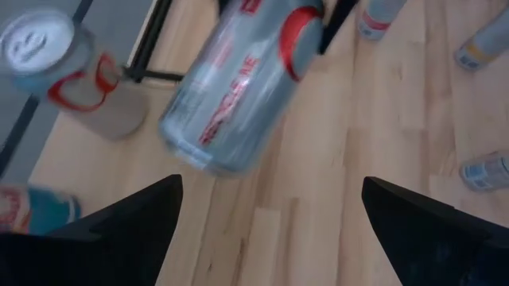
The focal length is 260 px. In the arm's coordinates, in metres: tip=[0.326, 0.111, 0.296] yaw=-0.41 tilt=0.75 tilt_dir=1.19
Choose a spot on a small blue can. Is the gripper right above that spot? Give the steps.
Small blue can: at (37, 210)
Spot straight below the gripper: (270, 236)
Gap right in the image ≈ -0.187 m
Gap up in the image ≈ 0.006 m
Image right, in the arm's axes = (cos(yaw), sin(yaw)) = (cos(-0.41), sin(-0.41)) = (0.917, -0.399)
Image up, in the arm's axes = (-sin(yaw), cos(yaw)) = (0.399, 0.917)
Move = gap right * image right + gap up * image up = -0.187 * (0.917, -0.399) + 0.006 * (0.399, 0.917) = (-0.169, 0.080) m
Target = tip + move = (0.326, 0.111) + (-0.169, 0.080) = (0.157, 0.191) m
Length of the move = sqrt((-0.169)^2 + 0.080^2) = 0.187 m
Lined up (within 0.02 m)? 0.187 >= 0.02, so no
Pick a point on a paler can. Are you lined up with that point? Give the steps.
Paler can: at (57, 64)
Spot straight below the gripper: (270, 236)
Gap right in the image ≈ -0.146 m
Gap up in the image ≈ 0.092 m
Image right, in the arm's axes = (cos(yaw), sin(yaw)) = (cos(-0.41), sin(-0.41)) = (0.917, -0.399)
Image up, in the arm's axes = (-sin(yaw), cos(yaw)) = (0.399, 0.917)
Move = gap right * image right + gap up * image up = -0.146 * (0.917, -0.399) + 0.092 * (0.399, 0.917) = (-0.097, 0.143) m
Target = tip + move = (0.326, 0.111) + (-0.097, 0.143) = (0.229, 0.254) m
Length of the move = sqrt((-0.097)^2 + 0.143^2) = 0.173 m
Lined up (within 0.02 m)? 0.173 >= 0.02, so no
